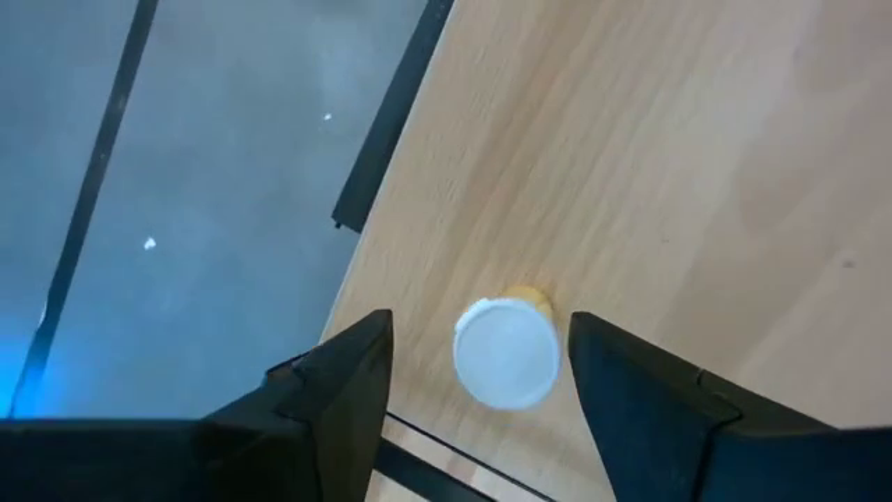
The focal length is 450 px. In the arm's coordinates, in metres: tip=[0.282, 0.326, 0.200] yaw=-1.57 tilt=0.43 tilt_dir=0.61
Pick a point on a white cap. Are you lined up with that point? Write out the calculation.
White cap: at (505, 353)
Going straight down, the gripper lands at: (490, 333)
Gap right in the image ≈ 0.003 m
Gap up in the image ≈ -0.004 m
Image right, in the arm's axes = (cos(yaw), sin(yaw)) = (cos(-1.57), sin(-1.57)) = (0.001, -1.000)
Image up, in the arm's axes = (-sin(yaw), cos(yaw)) = (1.000, 0.001)
Move = gap right × image right + gap up × image up = 0.003 × (0.001, -1.000) + (-0.004) × (1.000, 0.001) = (-0.004, -0.003) m
Target = tip + move = (0.282, 0.326) + (-0.004, -0.003) = (0.278, 0.323) m
Length of the move = √((-0.004)² + (-0.003)²) = 0.005 m
Lined up (within 0.02 m)? 0.005 < 0.02, so yes
